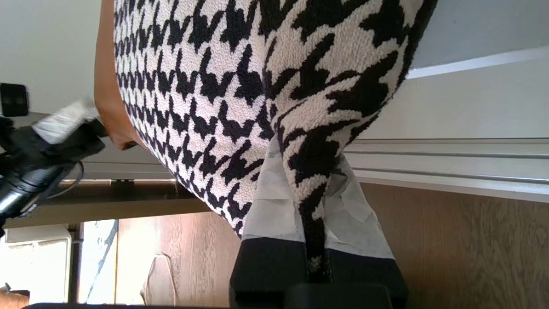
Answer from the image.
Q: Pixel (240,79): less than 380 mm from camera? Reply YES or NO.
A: YES
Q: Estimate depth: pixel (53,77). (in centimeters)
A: about 53.9 cm
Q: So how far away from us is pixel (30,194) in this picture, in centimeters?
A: about 36.5 cm
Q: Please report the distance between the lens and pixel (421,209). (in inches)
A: about 28.6 in
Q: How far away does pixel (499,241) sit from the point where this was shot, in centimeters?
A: about 60.8 cm
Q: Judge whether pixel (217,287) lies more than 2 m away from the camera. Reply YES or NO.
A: NO
